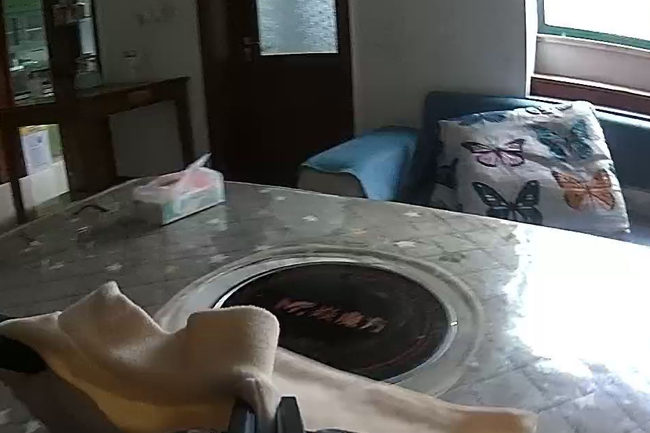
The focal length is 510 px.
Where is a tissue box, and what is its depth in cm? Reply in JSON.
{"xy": [160, 198], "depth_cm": 73.9}
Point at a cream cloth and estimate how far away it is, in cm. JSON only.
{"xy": [142, 382], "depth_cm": 18.3}
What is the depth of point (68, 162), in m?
3.513
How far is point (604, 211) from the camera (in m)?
1.379
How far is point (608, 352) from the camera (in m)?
0.391
